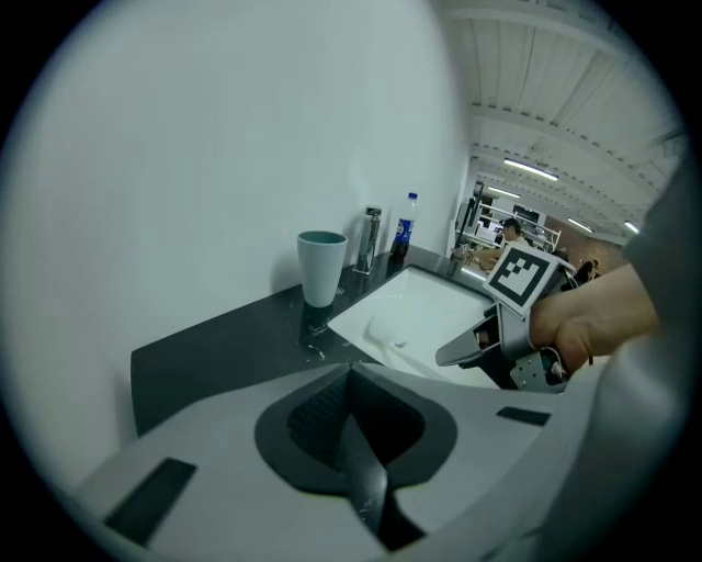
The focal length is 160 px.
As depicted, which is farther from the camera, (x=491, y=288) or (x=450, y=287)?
(x=450, y=287)

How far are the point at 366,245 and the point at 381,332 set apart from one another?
0.861ft

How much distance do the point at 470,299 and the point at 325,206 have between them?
566mm

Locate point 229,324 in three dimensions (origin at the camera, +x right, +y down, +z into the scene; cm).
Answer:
(-21.9, 7.7, 25.3)

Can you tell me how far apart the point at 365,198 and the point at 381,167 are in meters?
0.128

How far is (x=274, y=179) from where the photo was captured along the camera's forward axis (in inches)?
9.84

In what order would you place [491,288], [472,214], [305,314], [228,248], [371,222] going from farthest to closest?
[472,214]
[371,222]
[305,314]
[228,248]
[491,288]

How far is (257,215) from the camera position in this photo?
254 millimetres

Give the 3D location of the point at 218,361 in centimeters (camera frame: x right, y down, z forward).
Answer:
(-19.8, 12.0, 19.3)

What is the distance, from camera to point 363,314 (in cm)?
36.9

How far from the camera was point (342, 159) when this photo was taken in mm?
352

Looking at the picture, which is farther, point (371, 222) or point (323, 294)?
point (371, 222)

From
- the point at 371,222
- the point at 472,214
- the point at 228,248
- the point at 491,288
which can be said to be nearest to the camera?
the point at 491,288

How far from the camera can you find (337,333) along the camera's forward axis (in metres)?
0.303

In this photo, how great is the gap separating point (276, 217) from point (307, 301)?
18.1 cm

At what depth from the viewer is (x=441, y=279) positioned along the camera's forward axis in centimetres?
60.5

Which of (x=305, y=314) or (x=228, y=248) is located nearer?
(x=228, y=248)

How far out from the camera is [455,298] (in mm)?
515

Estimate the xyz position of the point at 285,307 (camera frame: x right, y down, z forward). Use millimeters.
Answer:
(-137, 55, 328)

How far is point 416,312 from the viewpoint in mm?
420

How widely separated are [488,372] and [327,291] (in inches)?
11.92

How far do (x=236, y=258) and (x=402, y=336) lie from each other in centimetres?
35.8

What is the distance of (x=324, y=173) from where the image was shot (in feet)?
1.085
